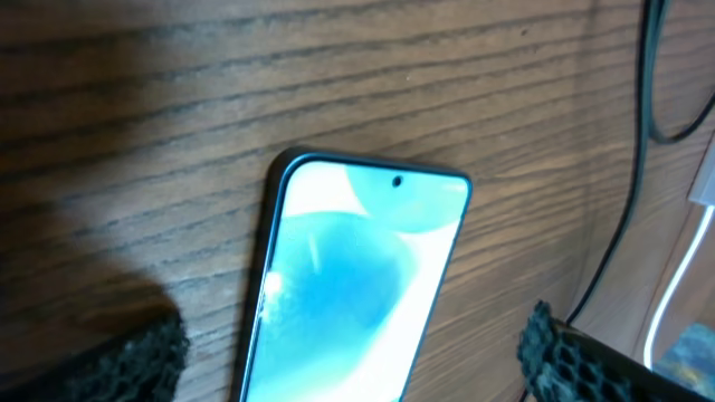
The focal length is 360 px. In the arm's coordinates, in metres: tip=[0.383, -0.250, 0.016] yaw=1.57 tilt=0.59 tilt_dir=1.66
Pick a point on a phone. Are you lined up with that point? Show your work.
Phone: pixel (361, 221)
Spot straight below the gripper: (316, 288)
Error right in the picture ≈ 0.016 m
Error up in the picture ≈ 0.018 m
Picture right, in the arm's axes = (cos(yaw), sin(yaw)) = (cos(1.57), sin(1.57)) = (0.001, 1.000)
Picture up, in the arm's axes = (-sin(yaw), cos(yaw)) = (-1.000, 0.001)
Move = error right × picture right + error up × picture up = 0.016 × (0.001, 1.000) + 0.018 × (-1.000, 0.001) = (-0.018, 0.016) m
New position = tip + move = (0.383, -0.250) + (-0.018, 0.016) = (0.365, -0.234) m
Distance to move = √((-0.018)² + 0.016²) = 0.024 m
Lined up (within 0.02 m)? 0.024 ≥ 0.02, so no
